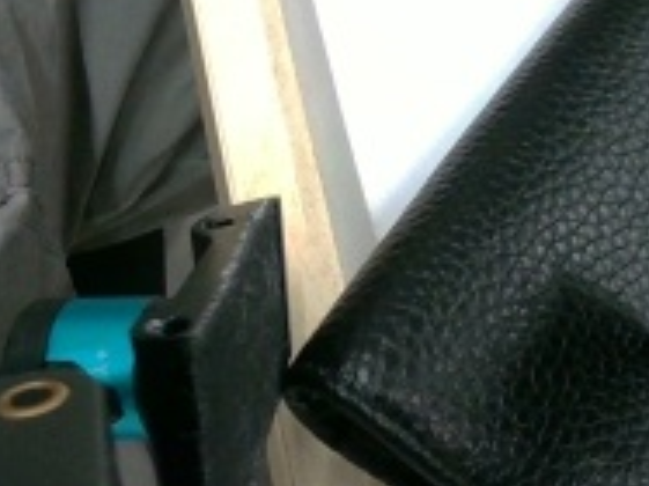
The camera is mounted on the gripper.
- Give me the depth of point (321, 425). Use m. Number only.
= 0.095
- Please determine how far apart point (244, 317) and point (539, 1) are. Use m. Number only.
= 0.107
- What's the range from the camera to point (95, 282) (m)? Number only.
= 0.352
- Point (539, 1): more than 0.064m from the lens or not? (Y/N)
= Y
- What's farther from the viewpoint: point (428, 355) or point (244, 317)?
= point (428, 355)
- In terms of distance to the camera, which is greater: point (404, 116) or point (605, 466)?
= point (404, 116)
